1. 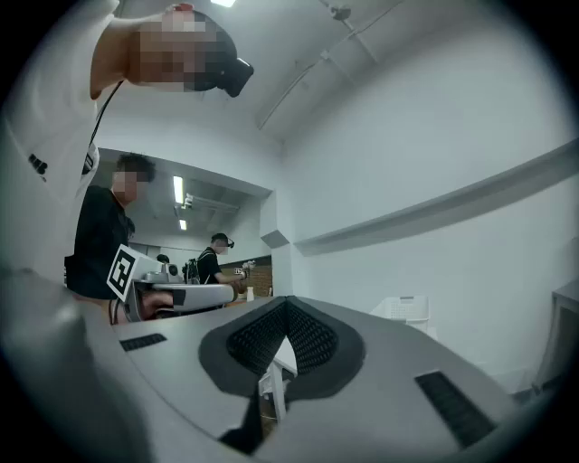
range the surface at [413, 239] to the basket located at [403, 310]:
0.5 metres
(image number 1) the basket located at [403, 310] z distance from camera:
0.6 metres
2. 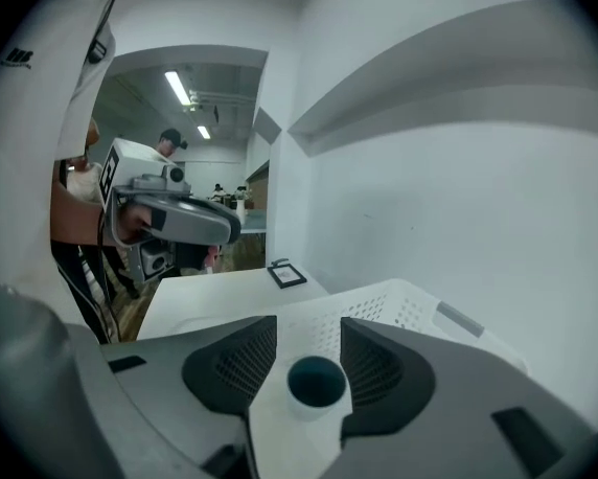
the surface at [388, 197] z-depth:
0.4 metres
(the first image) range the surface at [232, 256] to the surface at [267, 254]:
1.8 metres
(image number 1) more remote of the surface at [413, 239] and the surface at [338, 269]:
The surface at [338, 269]
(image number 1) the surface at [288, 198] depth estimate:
1.6 metres
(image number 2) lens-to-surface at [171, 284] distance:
0.5 metres
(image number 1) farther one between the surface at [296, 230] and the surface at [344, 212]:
The surface at [296, 230]
